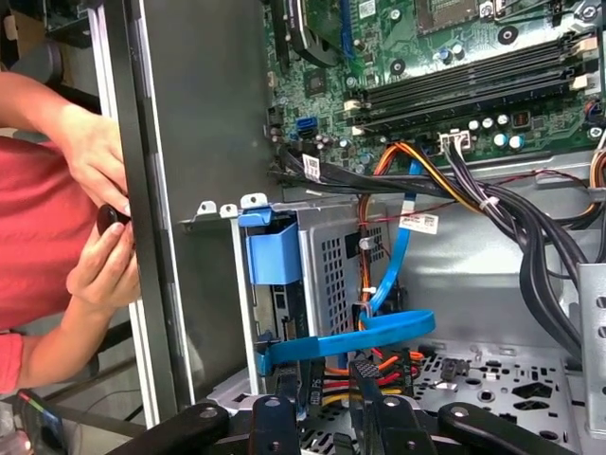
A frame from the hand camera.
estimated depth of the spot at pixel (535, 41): 24.3cm
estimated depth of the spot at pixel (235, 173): 29.6cm
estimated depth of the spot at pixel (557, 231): 19.3cm
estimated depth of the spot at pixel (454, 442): 10.1cm
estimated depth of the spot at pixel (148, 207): 21.7cm
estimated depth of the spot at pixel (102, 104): 51.8cm
